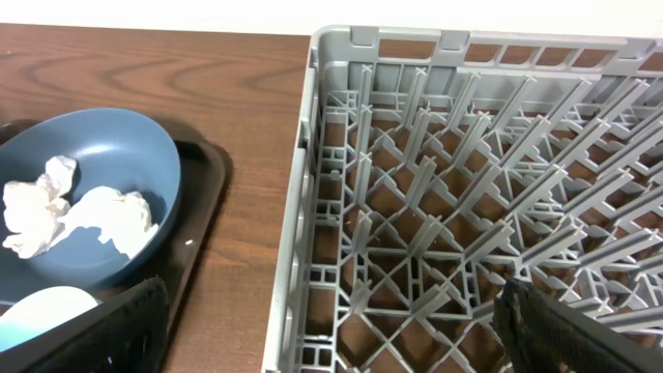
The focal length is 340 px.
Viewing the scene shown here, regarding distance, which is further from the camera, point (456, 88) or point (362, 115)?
point (456, 88)

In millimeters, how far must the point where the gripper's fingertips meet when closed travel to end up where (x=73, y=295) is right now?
224

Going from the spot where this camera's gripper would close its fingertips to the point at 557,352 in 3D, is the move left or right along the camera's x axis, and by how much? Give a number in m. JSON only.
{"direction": "right", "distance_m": 0.049}

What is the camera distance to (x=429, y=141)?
369 millimetres

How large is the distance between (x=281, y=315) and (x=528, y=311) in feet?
0.51

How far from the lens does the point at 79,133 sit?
1.182 feet

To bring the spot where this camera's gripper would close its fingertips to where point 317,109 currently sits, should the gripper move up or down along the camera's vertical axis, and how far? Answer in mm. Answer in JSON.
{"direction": "up", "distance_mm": 114}

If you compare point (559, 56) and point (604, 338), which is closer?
point (604, 338)

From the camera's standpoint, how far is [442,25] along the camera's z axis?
1.528 feet

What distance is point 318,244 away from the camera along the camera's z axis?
0.33 m

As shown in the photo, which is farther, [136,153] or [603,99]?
[603,99]

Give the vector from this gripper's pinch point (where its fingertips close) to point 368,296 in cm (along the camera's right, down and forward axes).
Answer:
(3.4, 5.9, 18.7)

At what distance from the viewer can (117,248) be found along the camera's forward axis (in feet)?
1.05

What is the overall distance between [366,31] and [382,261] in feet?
0.77

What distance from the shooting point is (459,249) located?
1.028 feet

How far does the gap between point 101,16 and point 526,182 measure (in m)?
0.61

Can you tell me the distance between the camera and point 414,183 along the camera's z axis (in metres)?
0.31

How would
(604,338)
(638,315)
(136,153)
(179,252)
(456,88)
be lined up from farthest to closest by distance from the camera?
(456,88) > (136,153) > (179,252) > (638,315) > (604,338)

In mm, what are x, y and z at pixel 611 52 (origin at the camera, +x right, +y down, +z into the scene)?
(301, -141, 354)

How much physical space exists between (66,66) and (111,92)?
0.09m

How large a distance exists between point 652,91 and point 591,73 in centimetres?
7.7

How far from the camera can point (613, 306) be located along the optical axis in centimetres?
29.4

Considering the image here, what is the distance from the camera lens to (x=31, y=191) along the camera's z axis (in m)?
0.32

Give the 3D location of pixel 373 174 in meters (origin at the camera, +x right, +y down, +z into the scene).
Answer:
(0.048, -0.011, 0.358)

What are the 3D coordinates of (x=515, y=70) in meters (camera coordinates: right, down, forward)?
(0.210, -0.128, 0.374)

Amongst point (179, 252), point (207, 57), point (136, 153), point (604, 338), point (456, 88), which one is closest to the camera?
point (604, 338)

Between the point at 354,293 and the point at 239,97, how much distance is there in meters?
0.29
